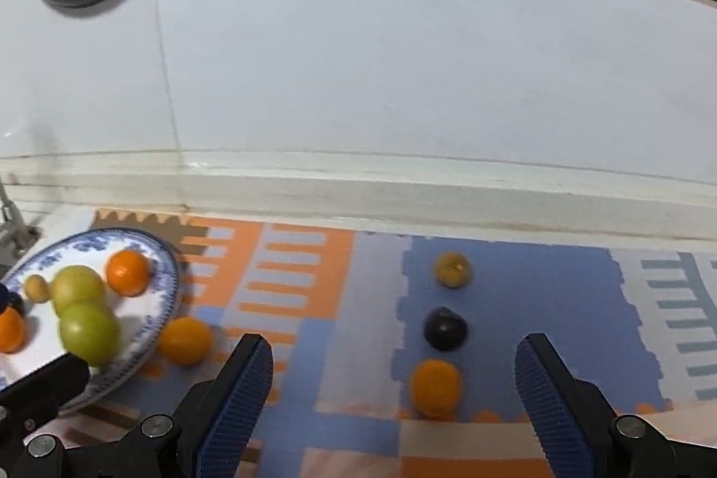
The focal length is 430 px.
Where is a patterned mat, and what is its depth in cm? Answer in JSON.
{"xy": [458, 476], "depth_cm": 20.8}
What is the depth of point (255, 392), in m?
0.099
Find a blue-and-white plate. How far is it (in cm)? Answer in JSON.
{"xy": [163, 301], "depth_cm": 29.5}
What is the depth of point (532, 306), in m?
0.319
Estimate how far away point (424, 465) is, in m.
0.214
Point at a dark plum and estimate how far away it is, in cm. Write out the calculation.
Position in the image: (445, 327)
Endpoints: (425, 318), (463, 343)
Span in pixels = sqrt((463 - 425)^2 + (343 - 318)^2) = 45 px
Real span: about 3.0 cm
Distance = focal length * real span / span in pixels = 430 * 3.0 / 45 = 28.7 cm
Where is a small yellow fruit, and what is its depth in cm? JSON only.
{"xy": [452, 269], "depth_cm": 32.6}
